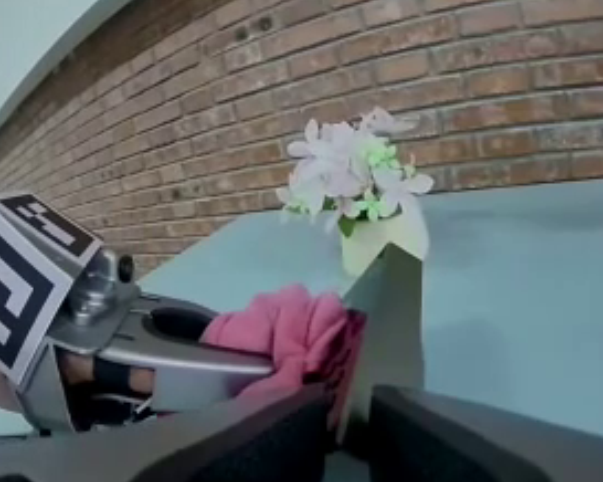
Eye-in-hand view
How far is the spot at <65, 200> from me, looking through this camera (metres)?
1.380 metres
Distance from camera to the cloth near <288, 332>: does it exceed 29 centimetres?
no
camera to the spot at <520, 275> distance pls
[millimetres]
304 millimetres
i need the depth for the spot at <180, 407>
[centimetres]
16.5 centimetres
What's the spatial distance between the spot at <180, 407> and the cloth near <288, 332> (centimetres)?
7.0 centimetres
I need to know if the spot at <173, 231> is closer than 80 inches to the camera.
yes
